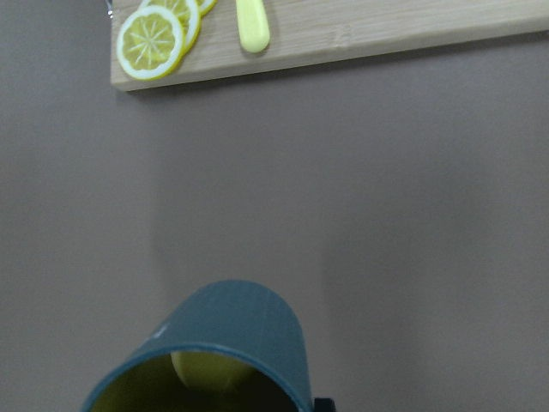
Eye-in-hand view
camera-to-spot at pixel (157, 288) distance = 30.7 centimetres
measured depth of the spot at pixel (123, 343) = 30.9 centimetres
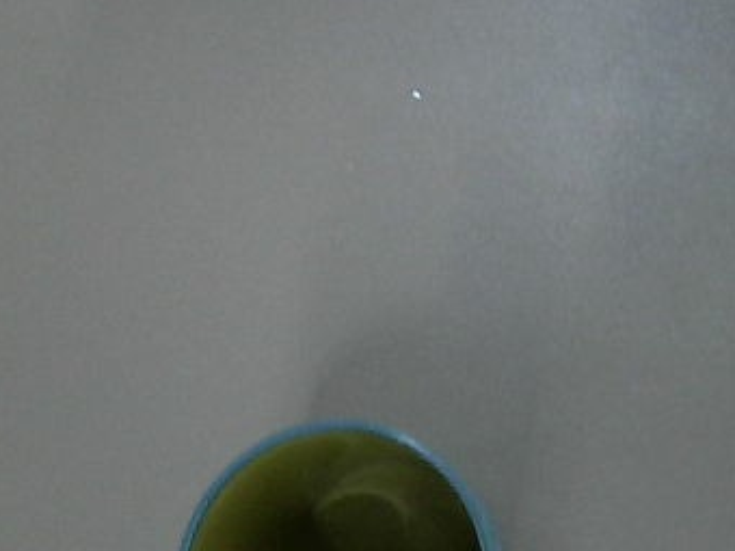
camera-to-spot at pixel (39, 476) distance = 37.9 centimetres
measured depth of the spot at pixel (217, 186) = 39.5 centimetres
